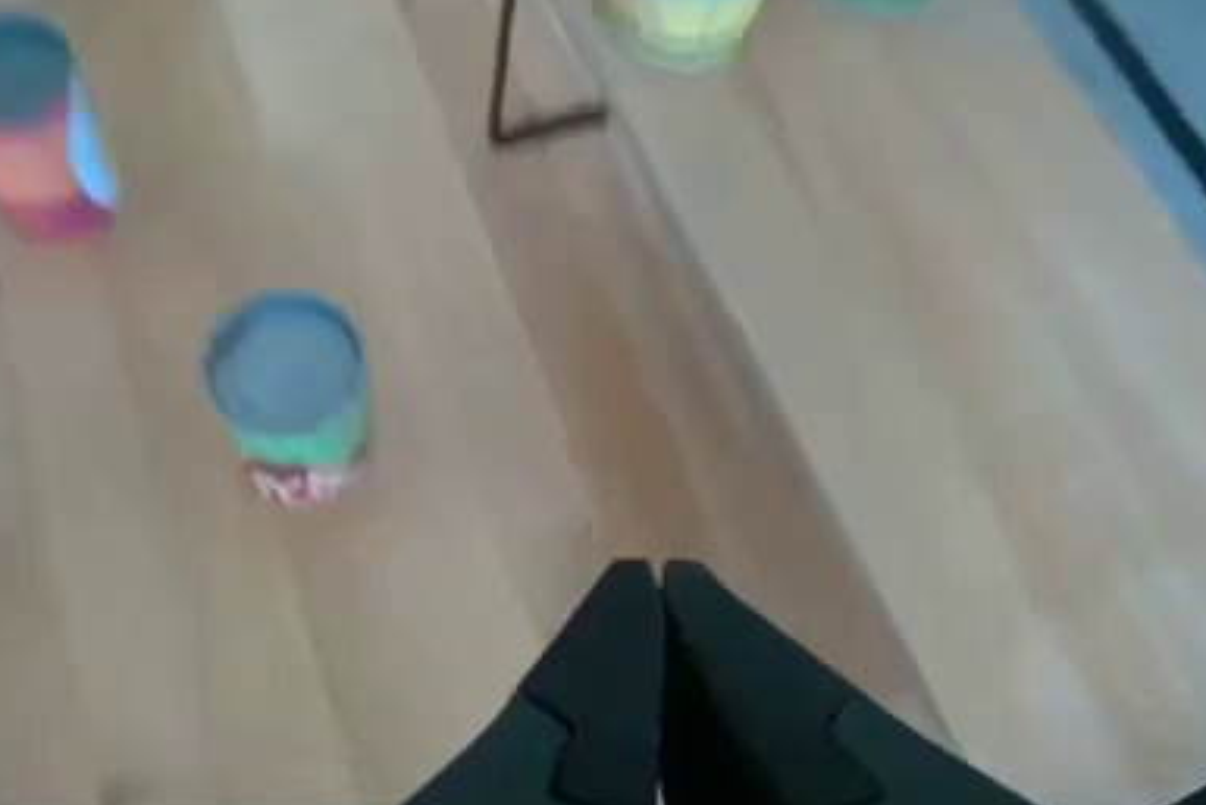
Compute the real length of the green-labelled can at (286, 358). Answer in millimeters. Use a full sentence.
Based on the photo, the length of the green-labelled can at (286, 358) is estimated at 92 mm.
need width of the green-labelled can at (286, 358)
Answer in millimeters. Use a full sentence.
Side to side, the width of the green-labelled can at (286, 358) is about 58 mm.
